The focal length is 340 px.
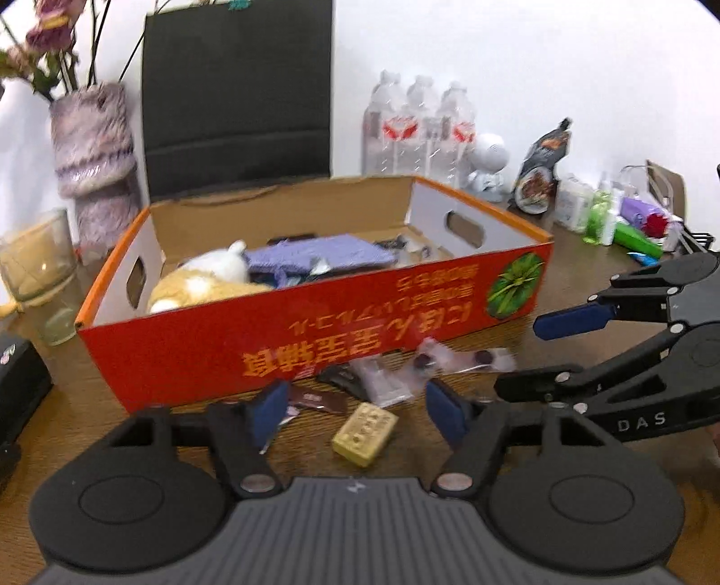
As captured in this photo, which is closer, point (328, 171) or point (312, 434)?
point (312, 434)

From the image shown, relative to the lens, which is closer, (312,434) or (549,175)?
(312,434)

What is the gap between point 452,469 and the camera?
65 millimetres

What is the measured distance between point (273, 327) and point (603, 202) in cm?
52.9

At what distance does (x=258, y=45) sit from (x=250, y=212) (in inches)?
8.82

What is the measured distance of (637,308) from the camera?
0.486 ft

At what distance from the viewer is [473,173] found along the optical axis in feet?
1.98

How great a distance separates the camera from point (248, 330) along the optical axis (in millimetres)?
168

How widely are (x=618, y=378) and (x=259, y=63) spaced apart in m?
0.46

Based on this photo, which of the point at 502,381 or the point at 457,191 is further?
the point at 457,191

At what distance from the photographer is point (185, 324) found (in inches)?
5.94

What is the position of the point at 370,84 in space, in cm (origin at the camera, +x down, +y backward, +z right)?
(-36.8, -48.2, 2.1)

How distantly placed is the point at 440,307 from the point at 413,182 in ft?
0.82

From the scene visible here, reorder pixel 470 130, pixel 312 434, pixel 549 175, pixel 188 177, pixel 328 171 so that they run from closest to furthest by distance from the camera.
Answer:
1. pixel 312 434
2. pixel 188 177
3. pixel 328 171
4. pixel 549 175
5. pixel 470 130

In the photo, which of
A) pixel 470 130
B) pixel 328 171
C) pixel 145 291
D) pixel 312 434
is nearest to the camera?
pixel 312 434

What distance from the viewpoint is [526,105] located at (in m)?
0.57

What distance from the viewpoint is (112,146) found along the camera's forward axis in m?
0.32

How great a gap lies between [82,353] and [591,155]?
3.518ft

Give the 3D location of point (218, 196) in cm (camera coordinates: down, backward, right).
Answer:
(-11.7, -33.4, -15.2)

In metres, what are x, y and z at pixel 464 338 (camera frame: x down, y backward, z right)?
(0.026, -0.243, 0.080)

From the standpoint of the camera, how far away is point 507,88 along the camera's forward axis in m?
0.54

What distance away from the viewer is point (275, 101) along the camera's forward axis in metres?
0.36

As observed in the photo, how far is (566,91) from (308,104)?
63.1 centimetres
